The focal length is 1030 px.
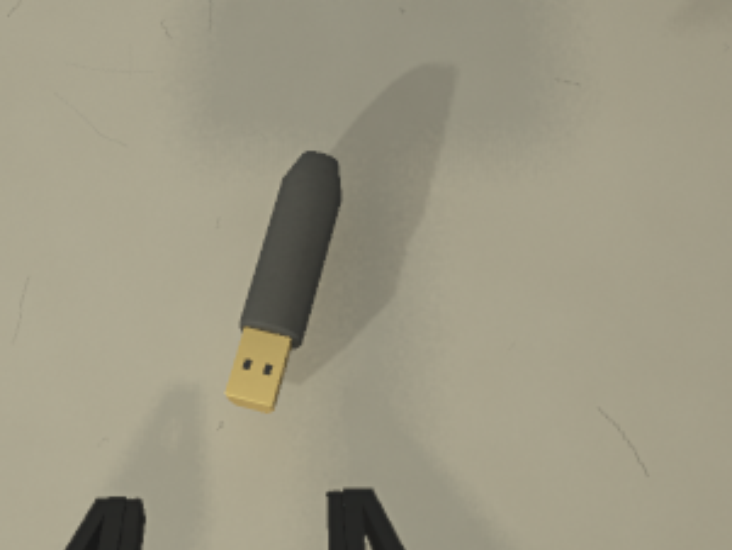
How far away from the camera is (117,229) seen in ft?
0.61

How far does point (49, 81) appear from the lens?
19.8 centimetres

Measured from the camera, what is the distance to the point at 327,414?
0.18 meters

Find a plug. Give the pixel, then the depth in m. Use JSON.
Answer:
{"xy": [285, 281], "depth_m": 0.171}

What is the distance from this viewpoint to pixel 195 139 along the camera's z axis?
0.19m

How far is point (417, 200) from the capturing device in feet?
0.62

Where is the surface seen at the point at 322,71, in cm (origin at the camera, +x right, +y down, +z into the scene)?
(-0.9, -3.9, 19.8)

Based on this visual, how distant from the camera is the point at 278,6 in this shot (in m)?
0.20

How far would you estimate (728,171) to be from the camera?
0.627 feet

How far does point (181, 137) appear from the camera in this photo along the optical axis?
194 mm
